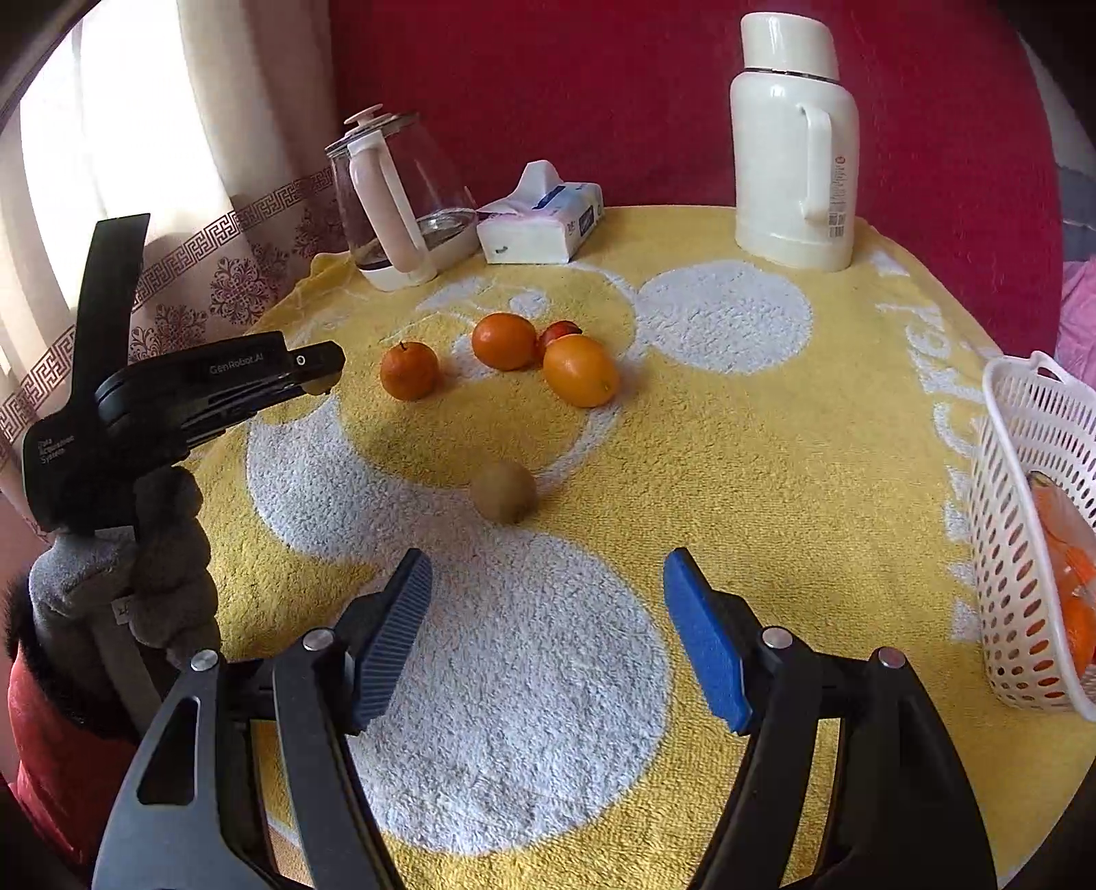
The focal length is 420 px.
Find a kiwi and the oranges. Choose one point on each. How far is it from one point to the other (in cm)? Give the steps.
Kiwi: at (503, 492), depth ≈ 18.0 cm
Oranges: at (581, 370), depth ≈ 21.4 cm
Gap in the image plane ≈ 7.0 cm
Depth gap = 21.4 - 18.0 = 3.4 cm
Total distance = √(gap in the image plane² + depth gap²) = √(7.0² + 3.4²) = 7.8 cm
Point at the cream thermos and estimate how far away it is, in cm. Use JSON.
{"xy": [794, 143], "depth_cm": 22.2}
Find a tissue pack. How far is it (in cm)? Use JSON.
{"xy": [538, 223], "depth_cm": 34.5}
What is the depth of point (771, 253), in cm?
31.1
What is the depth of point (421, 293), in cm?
38.9
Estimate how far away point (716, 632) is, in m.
0.08
